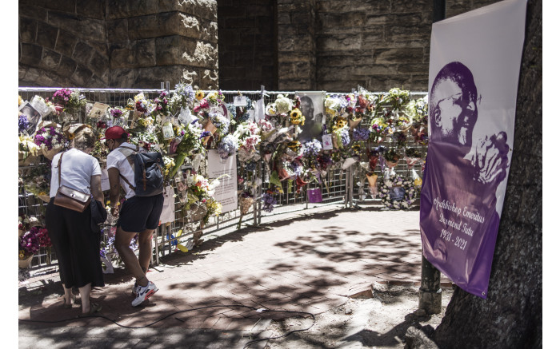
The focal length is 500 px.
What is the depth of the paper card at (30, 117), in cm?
540.6
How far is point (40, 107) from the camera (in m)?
5.46
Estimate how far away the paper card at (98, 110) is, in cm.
590.2
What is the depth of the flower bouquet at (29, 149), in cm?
533.0
